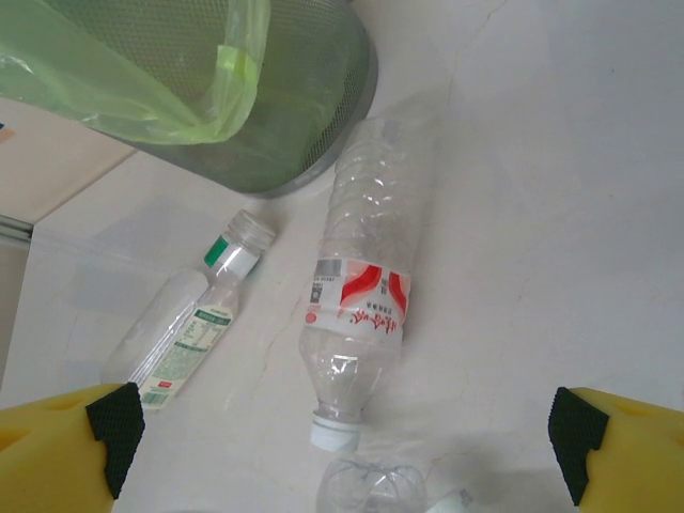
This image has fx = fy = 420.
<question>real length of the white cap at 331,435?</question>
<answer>Roughly 3 centimetres.</answer>
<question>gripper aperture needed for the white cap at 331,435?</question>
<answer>Roughly 2 centimetres.</answer>
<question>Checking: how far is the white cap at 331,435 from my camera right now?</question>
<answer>Roughly 26 centimetres.</answer>
